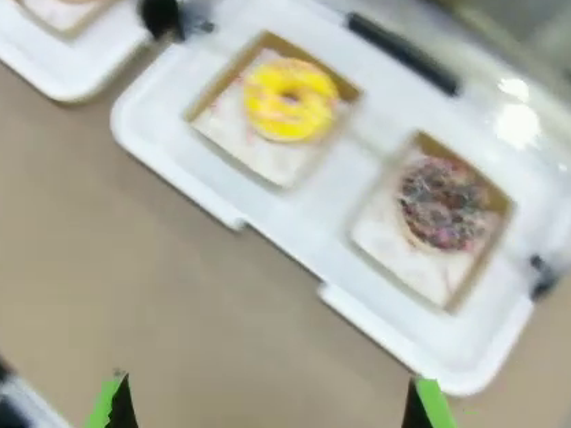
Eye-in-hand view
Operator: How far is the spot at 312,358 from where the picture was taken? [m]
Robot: 0.456
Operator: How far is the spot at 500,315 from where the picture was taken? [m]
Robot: 0.459
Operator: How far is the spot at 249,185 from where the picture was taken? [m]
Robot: 0.494
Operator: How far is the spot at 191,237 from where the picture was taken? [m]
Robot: 0.483
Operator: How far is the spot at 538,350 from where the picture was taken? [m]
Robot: 0.468
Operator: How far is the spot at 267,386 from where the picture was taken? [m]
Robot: 0.446
